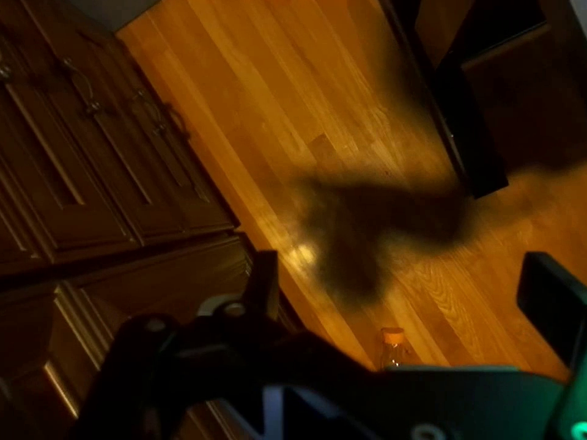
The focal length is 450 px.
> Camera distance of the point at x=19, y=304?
34.1 centimetres.
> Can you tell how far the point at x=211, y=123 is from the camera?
112.1 centimetres.
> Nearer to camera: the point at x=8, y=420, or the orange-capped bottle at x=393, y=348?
The point at x=8, y=420.
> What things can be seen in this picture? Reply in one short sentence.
There are brown cabinets with handles, a wooden floor, a black-edged piece of furniture, a clear bottle with an orange top, and dark gripper parts.
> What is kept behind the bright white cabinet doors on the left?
The doors are dark brown, and closed.
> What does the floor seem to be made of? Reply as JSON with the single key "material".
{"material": "wood"}
